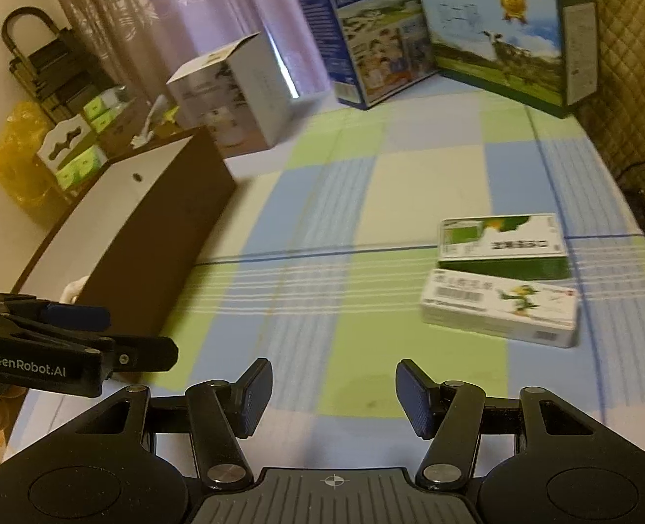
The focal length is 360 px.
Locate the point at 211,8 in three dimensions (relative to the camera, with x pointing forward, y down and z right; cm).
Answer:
(129.8, -113.3, -49.8)

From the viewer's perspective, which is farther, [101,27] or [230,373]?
[101,27]

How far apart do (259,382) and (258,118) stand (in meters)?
0.528

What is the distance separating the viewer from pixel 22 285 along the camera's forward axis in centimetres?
41.0

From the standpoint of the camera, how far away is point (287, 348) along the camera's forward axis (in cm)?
32.8

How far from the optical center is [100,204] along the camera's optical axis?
55.5 cm

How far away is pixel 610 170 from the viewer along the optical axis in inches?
22.28

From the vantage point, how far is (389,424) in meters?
0.248

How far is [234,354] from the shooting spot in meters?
0.342

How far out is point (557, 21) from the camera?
309mm

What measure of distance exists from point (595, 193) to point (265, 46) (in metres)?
0.561

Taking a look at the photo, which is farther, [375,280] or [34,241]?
[34,241]

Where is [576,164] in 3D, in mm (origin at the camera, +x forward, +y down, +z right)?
(349, -120, 299)

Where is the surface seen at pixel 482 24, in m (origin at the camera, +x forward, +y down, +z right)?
(0.424, -0.355, 0.233)

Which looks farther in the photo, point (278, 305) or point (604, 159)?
point (604, 159)

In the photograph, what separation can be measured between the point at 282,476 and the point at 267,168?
1.777 feet

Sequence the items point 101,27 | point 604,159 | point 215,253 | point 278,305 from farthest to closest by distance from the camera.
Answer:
point 101,27 → point 604,159 → point 215,253 → point 278,305

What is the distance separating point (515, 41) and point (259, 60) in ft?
1.335

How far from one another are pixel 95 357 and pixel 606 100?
77.0 cm

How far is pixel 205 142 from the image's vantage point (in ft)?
1.578

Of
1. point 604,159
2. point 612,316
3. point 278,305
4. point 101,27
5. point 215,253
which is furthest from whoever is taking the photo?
point 101,27

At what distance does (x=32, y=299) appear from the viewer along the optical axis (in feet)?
0.644

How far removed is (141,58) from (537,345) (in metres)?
2.038
